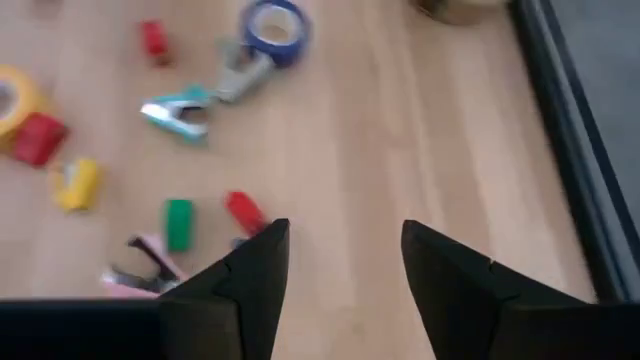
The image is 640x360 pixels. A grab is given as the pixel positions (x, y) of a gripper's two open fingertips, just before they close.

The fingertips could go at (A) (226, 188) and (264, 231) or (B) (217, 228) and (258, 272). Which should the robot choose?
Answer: A

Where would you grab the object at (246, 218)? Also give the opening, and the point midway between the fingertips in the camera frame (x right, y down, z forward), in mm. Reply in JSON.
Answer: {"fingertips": [[223, 228], [263, 195]], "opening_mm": 41, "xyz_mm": [-60, 26, 261]}

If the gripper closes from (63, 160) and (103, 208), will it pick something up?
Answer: No

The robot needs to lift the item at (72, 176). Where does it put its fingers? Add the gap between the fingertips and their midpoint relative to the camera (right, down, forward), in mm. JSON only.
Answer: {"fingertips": [[50, 188], [114, 183]], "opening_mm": 43, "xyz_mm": [-178, 6, 244]}

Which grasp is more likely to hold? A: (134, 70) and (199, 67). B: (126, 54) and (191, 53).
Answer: B

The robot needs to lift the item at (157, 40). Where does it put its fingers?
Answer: [[133, 49], [179, 40]]

